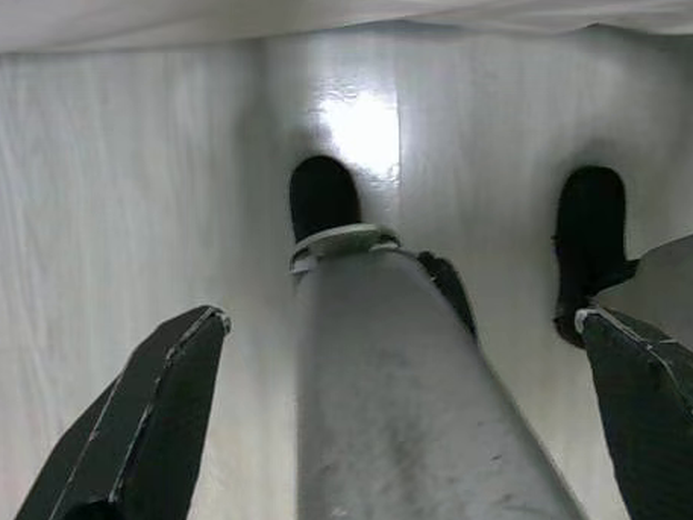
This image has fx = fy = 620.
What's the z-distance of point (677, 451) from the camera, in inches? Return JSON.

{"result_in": 3.2}

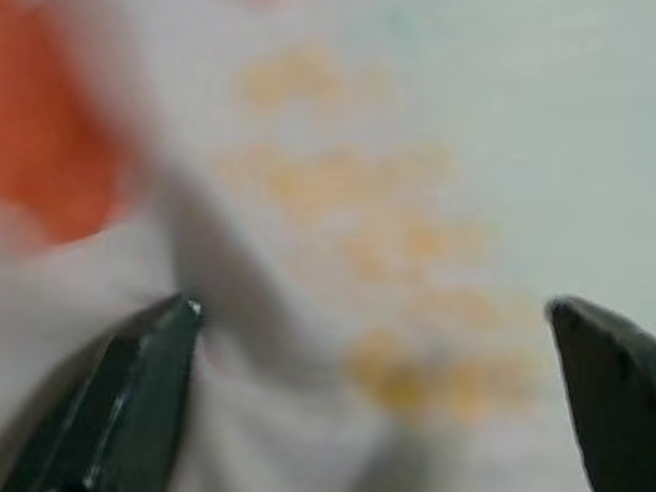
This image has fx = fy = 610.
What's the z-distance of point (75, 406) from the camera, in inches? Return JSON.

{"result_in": 3.0}

